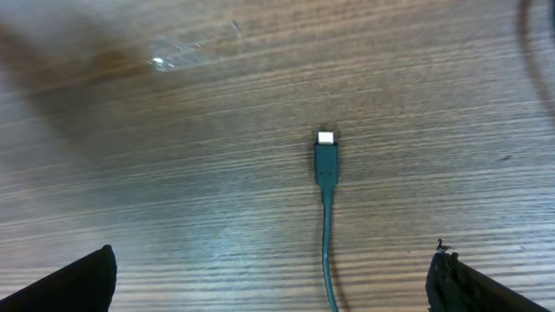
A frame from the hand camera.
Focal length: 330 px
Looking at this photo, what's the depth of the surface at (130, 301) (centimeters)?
~22.9 centimetres.
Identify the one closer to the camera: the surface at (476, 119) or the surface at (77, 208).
The surface at (476, 119).
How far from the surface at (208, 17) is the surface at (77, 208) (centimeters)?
~15.0 centimetres.
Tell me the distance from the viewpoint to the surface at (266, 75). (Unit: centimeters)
~16.5 centimetres.
